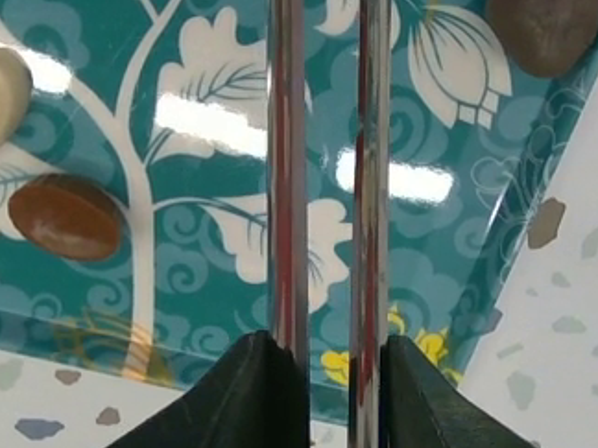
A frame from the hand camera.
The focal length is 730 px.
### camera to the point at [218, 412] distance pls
9.9 centimetres.

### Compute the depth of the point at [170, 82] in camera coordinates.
24.1 centimetres.

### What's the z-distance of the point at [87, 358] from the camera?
27.1 centimetres.

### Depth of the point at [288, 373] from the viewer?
12.5 centimetres.

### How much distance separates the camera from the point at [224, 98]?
24.3 centimetres.

